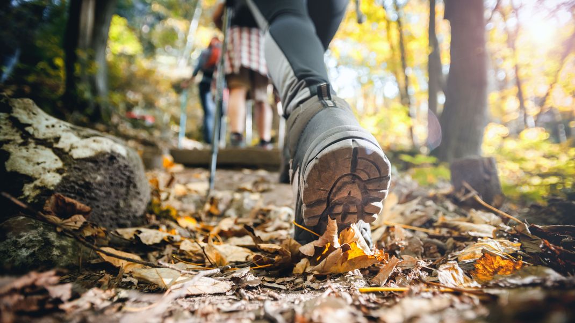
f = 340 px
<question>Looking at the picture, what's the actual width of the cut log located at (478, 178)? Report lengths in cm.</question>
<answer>roughly 25cm</answer>
